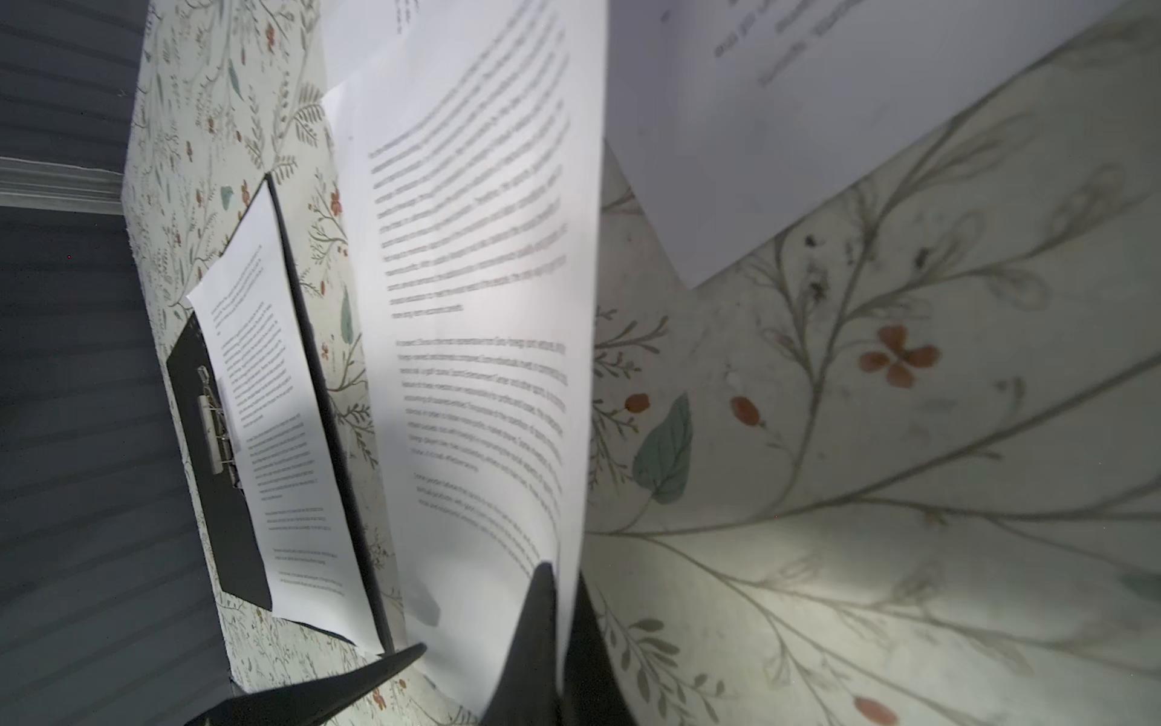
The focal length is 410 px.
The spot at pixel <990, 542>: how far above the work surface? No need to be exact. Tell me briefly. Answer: It's 0 mm up.
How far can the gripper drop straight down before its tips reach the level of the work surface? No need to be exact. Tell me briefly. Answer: I'd estimate 43 mm.
